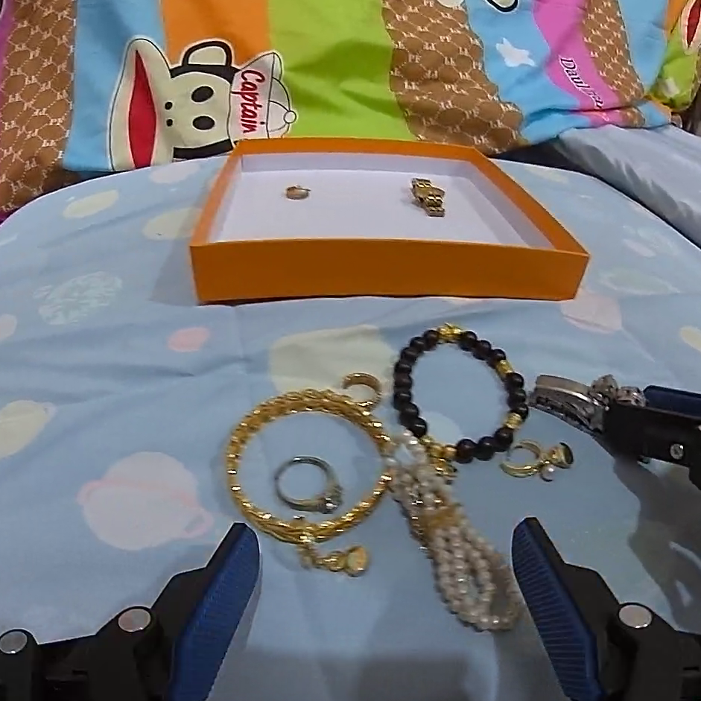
[INFO] the jewelry seen at (326, 500) distance to camera: 14.6 cm
[INFO] object width the jewelry seen at (326, 500): 2.3 cm
[INFO] d(the orange box seen at (260, 245), the jewelry seen at (326, 500)): 11.9 cm
